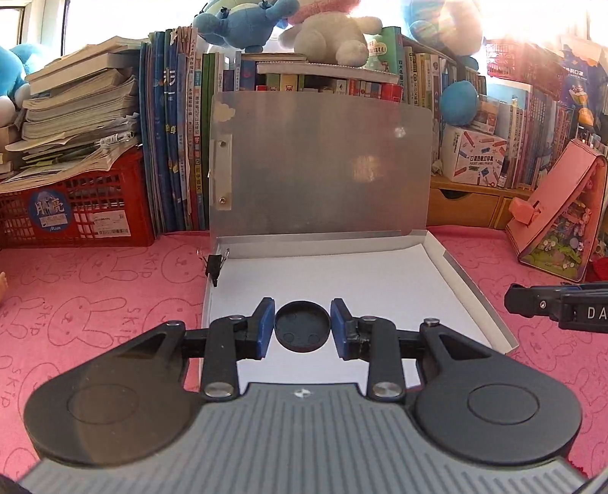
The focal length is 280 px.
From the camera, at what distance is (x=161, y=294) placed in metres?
0.29

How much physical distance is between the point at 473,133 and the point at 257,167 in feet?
1.17

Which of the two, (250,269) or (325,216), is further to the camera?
(325,216)

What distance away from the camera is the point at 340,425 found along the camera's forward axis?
0.159ft

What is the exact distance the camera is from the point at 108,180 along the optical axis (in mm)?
315

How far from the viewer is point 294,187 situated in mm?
375

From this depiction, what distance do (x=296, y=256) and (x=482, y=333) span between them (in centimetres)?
25.0

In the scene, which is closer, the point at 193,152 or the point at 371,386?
the point at 371,386

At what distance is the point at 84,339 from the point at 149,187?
216mm

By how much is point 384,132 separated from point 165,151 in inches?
11.78

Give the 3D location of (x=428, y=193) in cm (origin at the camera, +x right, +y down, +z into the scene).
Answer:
(18.6, -6.8, 39.4)

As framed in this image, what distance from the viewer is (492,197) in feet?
1.47

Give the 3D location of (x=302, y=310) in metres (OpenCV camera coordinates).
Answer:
(-0.001, 0.041, 0.160)

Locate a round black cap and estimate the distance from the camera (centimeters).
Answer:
(302,325), 15.3 centimeters

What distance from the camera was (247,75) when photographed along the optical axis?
12.89 inches

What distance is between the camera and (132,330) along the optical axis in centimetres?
24.0

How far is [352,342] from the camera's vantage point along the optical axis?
10.4cm

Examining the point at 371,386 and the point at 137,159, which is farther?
the point at 137,159

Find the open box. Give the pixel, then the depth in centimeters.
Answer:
[471,289], 29.3 centimeters
